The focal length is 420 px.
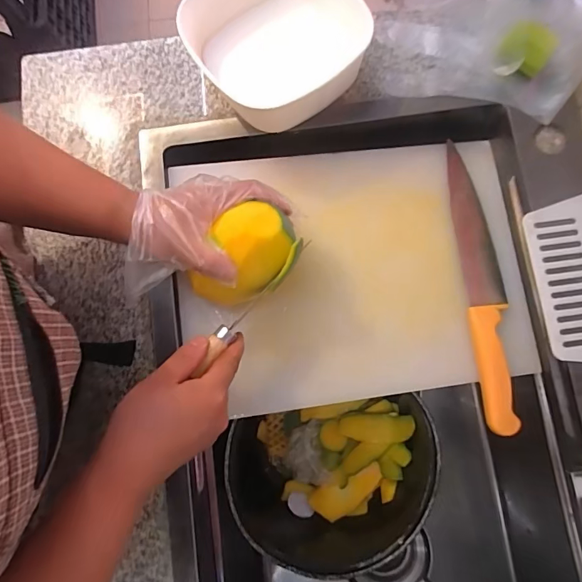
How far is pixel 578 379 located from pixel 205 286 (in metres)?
0.355

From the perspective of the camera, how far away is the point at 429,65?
1.483 feet

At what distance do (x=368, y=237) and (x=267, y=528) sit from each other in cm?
40.6

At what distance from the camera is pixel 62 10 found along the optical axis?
1.305 m

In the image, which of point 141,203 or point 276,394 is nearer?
point 141,203

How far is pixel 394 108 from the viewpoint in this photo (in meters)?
0.446

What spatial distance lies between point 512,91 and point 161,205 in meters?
0.374

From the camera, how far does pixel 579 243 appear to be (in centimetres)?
39.4

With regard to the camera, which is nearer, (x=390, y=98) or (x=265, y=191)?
(x=265, y=191)

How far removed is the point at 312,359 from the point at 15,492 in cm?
27.2

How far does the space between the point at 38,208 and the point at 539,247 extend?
447 millimetres

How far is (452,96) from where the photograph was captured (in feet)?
1.425

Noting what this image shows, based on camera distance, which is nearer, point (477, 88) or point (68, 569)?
point (68, 569)

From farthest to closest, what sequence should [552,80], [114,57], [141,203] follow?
[114,57], [552,80], [141,203]

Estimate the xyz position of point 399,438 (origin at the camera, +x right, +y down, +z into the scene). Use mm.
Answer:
(147, 198, 557)

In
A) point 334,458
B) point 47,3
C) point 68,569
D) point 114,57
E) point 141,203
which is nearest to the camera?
point 68,569

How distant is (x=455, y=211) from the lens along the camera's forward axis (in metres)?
0.461

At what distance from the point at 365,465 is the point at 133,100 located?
52.8 centimetres

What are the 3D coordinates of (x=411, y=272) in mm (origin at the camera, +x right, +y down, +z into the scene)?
(132, -21, 449)

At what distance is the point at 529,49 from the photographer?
0.393 m

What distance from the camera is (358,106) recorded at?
0.454 meters

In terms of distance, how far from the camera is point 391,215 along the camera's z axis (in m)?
0.462

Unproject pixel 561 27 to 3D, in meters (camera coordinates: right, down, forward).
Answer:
(0.290, -0.282, 0.426)
